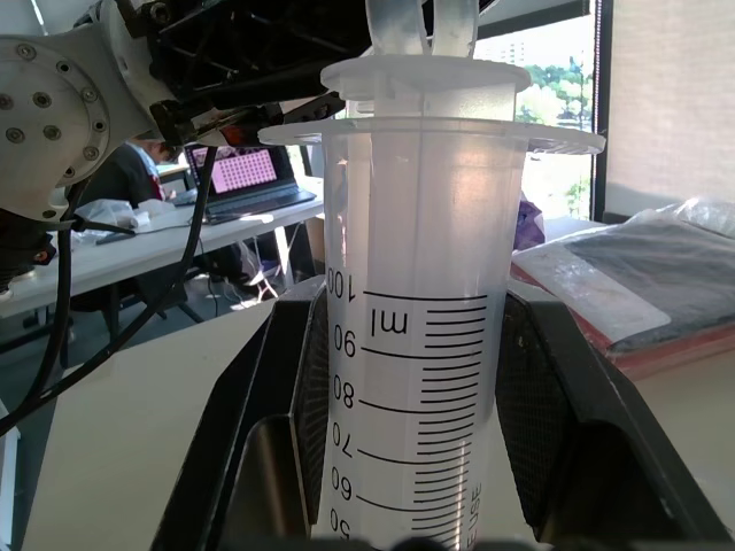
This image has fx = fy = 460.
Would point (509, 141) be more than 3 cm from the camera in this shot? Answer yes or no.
Yes
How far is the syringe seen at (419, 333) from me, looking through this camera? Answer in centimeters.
7.5
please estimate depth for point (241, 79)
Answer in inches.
3.8
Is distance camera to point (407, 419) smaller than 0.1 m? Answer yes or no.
Yes
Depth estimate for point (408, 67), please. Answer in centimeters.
6.9
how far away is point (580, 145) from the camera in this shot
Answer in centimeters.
7.5
